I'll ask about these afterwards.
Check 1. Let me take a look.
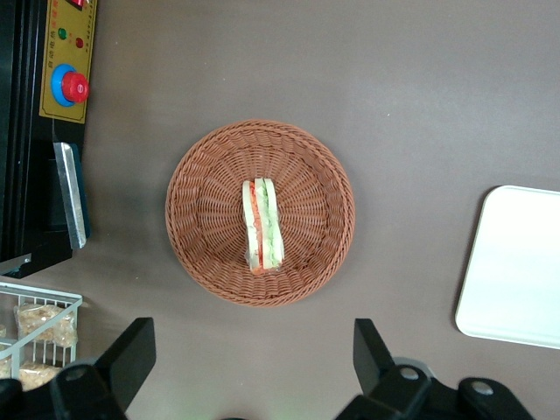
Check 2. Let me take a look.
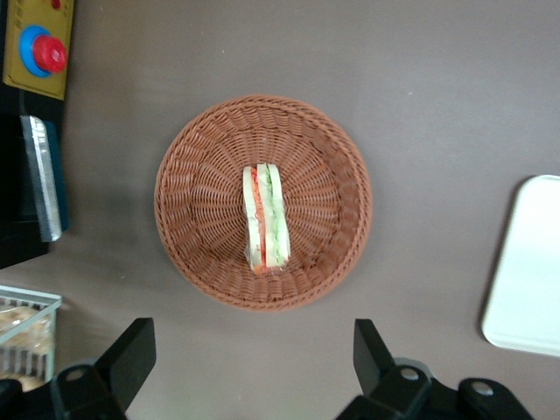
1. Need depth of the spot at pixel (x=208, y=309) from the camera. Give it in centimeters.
Around 54.6 centimeters
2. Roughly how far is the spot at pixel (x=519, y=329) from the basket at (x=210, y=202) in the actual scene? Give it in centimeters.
Around 50.7 centimeters
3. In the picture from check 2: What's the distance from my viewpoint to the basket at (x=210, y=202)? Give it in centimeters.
Around 50.4 centimeters
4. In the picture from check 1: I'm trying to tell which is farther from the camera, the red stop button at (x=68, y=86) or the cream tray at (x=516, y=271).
The cream tray
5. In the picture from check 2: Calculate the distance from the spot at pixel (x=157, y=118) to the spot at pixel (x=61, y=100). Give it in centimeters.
Around 13.4 centimeters
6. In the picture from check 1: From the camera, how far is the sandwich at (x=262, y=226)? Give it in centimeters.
Around 49.1 centimeters
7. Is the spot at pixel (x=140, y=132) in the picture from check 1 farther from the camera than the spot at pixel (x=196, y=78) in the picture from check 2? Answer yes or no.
Yes
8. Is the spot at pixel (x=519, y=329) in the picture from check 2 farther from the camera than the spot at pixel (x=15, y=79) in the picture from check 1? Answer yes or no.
Yes
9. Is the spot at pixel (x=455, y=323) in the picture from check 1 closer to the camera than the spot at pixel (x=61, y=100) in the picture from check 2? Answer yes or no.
No
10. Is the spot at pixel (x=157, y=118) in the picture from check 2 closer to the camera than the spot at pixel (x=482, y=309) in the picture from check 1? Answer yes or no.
Yes
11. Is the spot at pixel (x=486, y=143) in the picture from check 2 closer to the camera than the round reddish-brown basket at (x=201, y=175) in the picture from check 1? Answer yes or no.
Yes
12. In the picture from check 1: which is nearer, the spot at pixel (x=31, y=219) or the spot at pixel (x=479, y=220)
The spot at pixel (x=31, y=219)
